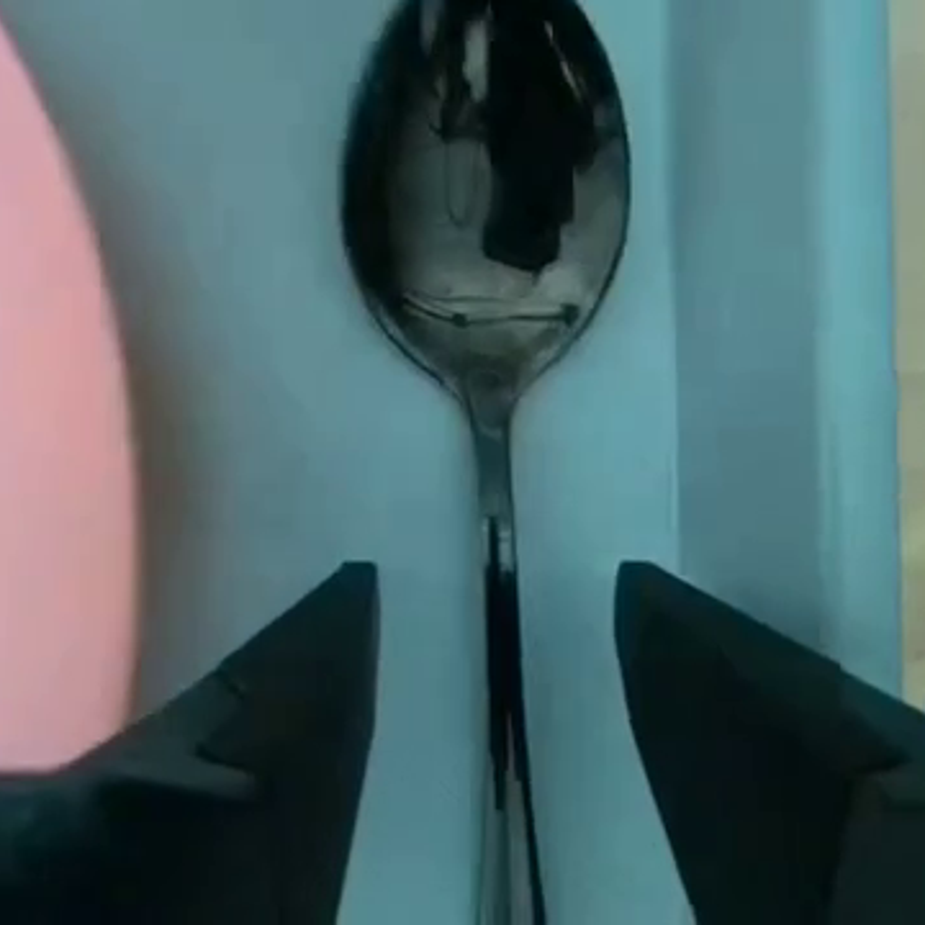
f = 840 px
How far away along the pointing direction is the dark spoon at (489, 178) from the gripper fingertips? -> Still 24 mm.
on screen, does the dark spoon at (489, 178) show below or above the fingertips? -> The dark spoon at (489, 178) appears above the fingertips in the picture.
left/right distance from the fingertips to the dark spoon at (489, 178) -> 2 mm to the left, more or less.
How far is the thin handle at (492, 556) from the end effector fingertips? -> 8 mm.
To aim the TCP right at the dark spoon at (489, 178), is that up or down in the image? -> Direction: up.
